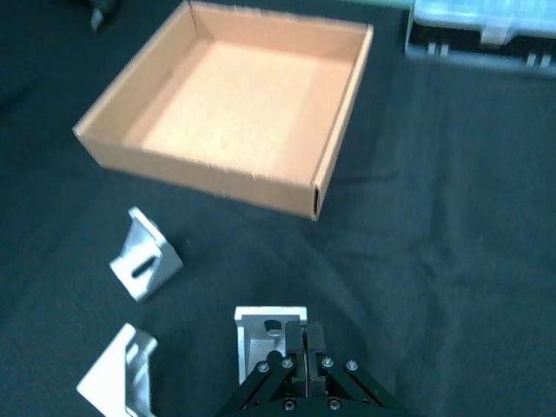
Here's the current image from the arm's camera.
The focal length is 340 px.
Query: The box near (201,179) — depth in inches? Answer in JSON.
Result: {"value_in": 10}
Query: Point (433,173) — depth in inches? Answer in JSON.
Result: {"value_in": 11}
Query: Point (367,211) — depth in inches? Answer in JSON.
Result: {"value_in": 10}
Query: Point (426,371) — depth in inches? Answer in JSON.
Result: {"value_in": 8}
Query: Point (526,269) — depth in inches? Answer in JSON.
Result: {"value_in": 9}
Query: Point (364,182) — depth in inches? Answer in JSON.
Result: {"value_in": 11}
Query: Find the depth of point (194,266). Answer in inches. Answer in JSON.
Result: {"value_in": 10}
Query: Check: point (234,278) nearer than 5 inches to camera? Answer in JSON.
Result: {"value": false}
